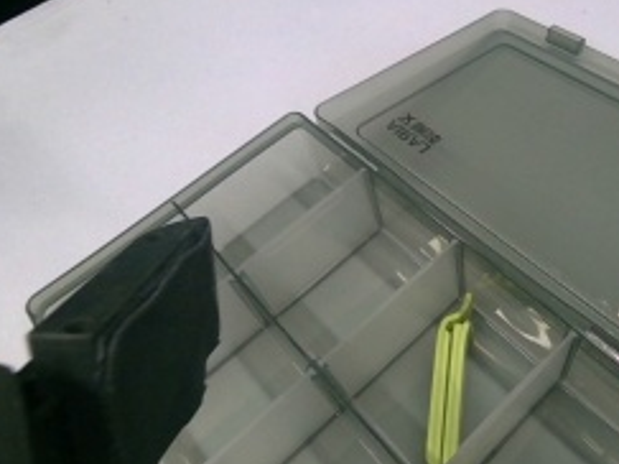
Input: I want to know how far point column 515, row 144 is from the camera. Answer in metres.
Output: The depth is 0.245 metres.
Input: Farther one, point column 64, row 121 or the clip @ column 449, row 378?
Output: Farther: point column 64, row 121
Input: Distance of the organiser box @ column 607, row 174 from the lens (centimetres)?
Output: Maybe 22.5 centimetres.
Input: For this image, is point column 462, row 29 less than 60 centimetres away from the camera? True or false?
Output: True
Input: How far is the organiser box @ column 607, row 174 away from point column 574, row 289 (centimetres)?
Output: About 6.0 centimetres.
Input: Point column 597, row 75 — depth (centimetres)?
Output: That's 25.4 centimetres.
